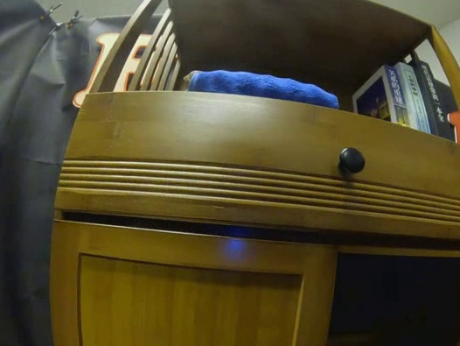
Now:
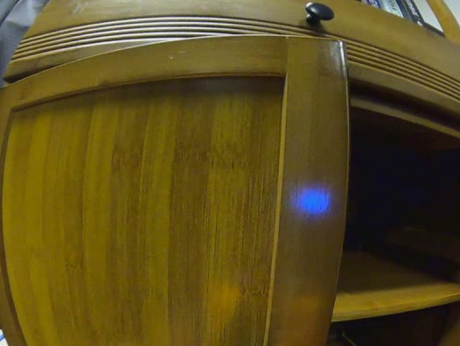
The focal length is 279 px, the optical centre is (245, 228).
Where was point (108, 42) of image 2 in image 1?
[158, 193]
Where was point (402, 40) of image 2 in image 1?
[422, 169]
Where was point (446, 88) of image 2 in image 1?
[456, 214]
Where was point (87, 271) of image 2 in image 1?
out of view
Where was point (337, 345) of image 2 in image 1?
out of view
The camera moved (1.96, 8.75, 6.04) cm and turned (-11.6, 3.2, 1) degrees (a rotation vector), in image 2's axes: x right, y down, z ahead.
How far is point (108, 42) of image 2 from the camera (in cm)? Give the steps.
Same point in image 1: (158, 193)
Lens distortion: too large to triangulate
Depth by eye: about 15.1 cm
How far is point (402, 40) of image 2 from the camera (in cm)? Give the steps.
Same point in image 1: (422, 169)
Lens distortion: too large to triangulate
Depth by eye: about 18.5 cm
